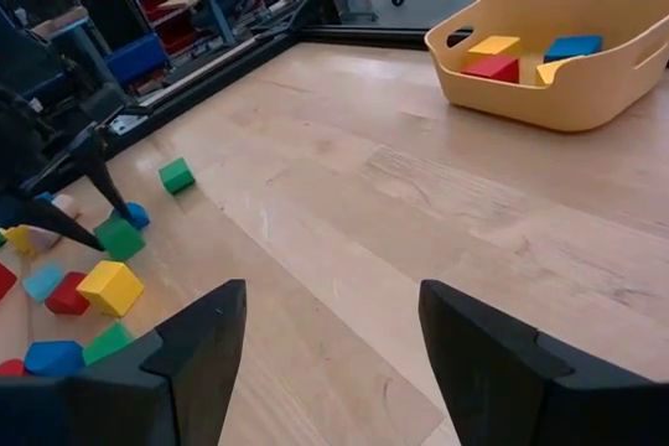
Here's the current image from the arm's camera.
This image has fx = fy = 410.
**How much more must the gripper move forward for its fingers to be level with the green cube at <117, 335>, in m? Round it. Leave out the unit.**
0.12

**Camera distance of the small red cube at <65, 302>, in m? Round it. Leave out the unit.**
0.32

**In the gripper frame, how far must I translate up or down so I'm aligned with the yellow bin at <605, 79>, in m? Round it.**
up: 0.05

**By how much should the gripper move forward to bring its tips level with the yellow bin, in m? Round it. Leave out the unit.**
0.16

**Say the move that gets the fingers lined up with the green cube at <117, 335>. Report lengths in m. Round it.**
left: 0.12, then down: 0.10

